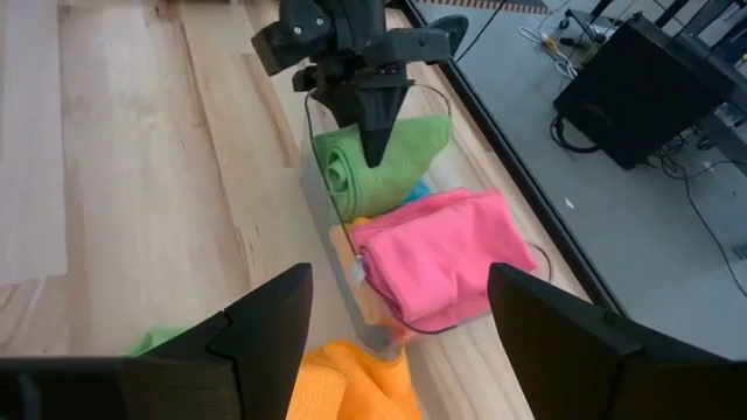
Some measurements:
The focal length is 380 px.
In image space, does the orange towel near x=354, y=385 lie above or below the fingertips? below
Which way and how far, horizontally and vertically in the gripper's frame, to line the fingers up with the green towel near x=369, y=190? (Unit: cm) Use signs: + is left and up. +1.1, -4.4
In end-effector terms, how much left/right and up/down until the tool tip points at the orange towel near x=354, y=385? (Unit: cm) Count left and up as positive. +2.3, -17.8
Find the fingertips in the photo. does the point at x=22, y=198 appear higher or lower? higher
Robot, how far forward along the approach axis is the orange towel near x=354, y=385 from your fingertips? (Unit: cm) 13.7
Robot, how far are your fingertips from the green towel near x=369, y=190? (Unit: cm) 22.9
